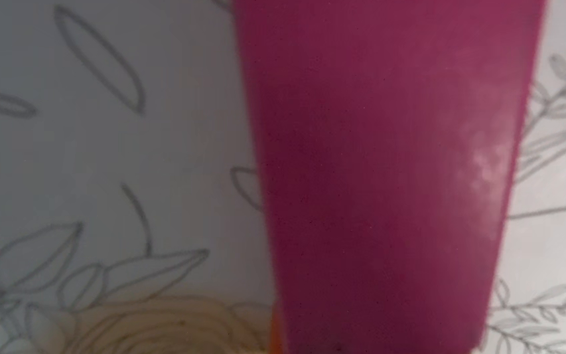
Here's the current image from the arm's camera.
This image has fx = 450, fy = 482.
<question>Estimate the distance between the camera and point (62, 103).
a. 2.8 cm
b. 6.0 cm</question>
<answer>b.</answer>
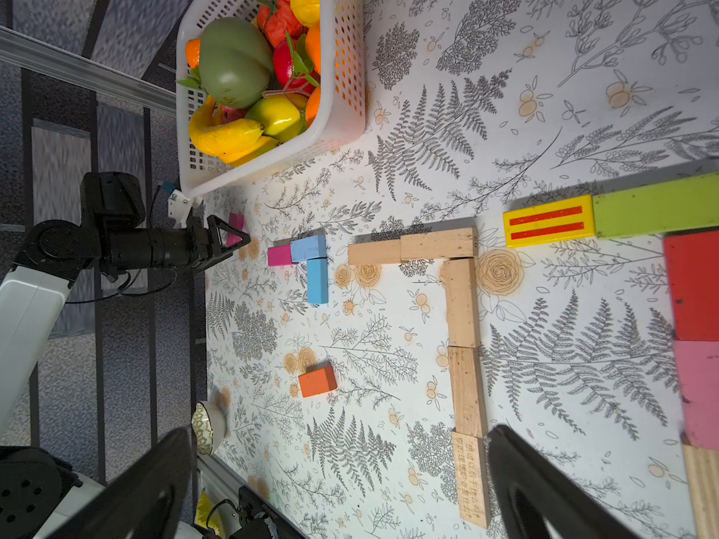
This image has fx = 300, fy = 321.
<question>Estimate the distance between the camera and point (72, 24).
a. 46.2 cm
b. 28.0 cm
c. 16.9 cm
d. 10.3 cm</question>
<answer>a.</answer>
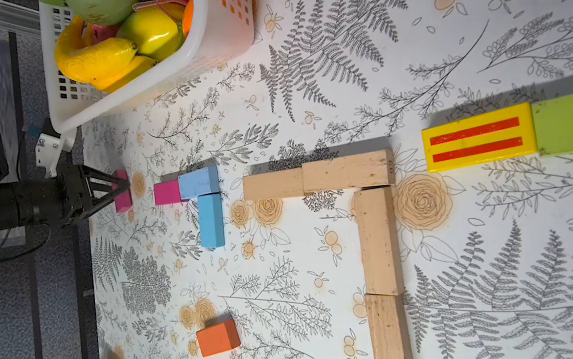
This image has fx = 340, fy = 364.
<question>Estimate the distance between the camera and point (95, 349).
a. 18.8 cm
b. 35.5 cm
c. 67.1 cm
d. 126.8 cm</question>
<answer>c.</answer>
